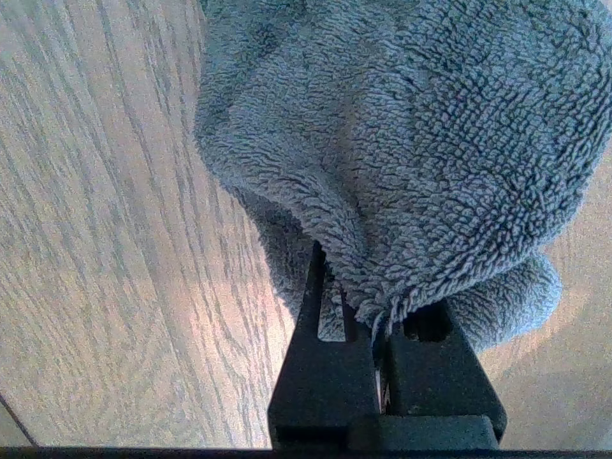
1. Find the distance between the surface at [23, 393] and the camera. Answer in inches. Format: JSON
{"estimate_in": 11}
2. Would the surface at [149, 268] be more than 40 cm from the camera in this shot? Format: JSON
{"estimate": false}
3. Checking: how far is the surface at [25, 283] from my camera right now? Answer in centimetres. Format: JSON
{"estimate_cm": 23}
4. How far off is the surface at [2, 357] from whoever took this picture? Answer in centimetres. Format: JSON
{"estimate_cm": 25}
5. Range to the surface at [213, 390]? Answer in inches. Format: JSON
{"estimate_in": 12}
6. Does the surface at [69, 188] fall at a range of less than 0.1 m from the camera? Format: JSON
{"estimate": false}
